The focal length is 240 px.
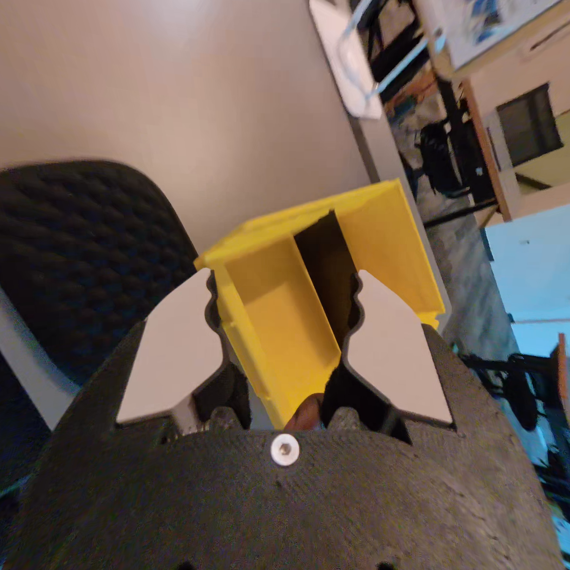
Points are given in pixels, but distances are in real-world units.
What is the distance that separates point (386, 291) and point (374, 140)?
1.851ft

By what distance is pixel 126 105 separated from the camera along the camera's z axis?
229 mm

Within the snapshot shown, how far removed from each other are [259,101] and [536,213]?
15.494ft

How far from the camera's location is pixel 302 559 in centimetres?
3.7

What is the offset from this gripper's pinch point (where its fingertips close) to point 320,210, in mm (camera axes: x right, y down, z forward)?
(36, -67, 97)

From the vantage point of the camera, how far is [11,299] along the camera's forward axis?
15.6 centimetres

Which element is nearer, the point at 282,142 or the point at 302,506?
the point at 302,506

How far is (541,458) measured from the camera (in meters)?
3.029

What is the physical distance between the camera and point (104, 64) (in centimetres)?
22.2

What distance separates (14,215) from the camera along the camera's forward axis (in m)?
0.157

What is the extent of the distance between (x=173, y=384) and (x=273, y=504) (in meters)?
0.039

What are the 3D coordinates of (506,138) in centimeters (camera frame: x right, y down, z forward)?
(162.0, -107.4, 175.3)

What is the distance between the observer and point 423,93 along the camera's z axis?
2.135m

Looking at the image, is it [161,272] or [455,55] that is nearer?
[161,272]

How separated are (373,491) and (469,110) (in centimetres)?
194.9

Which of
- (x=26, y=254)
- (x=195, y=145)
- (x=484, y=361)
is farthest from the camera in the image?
(x=484, y=361)

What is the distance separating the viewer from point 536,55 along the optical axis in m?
3.877

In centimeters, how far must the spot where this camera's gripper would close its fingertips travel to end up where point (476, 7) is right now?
54.4

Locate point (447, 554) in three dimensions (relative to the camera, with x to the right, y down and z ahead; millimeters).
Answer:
(26, 43, 38)

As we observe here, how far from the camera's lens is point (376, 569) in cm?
3.8

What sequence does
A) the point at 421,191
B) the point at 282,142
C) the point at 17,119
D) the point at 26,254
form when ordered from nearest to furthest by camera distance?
the point at 26,254 → the point at 17,119 → the point at 282,142 → the point at 421,191

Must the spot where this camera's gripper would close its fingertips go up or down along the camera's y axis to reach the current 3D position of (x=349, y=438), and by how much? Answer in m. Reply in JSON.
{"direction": "down", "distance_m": 0.042}

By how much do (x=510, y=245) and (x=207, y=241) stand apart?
494.0cm

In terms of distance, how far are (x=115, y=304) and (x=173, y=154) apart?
165 millimetres

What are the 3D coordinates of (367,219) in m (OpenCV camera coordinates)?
(0.130, -0.104, 0.379)

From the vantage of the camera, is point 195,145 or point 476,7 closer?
point 195,145

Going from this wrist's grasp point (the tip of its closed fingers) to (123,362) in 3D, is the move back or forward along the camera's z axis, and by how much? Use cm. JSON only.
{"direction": "back", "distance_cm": 7.2}
